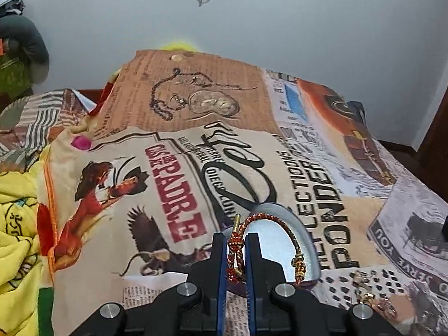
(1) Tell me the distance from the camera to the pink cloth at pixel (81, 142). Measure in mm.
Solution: 452
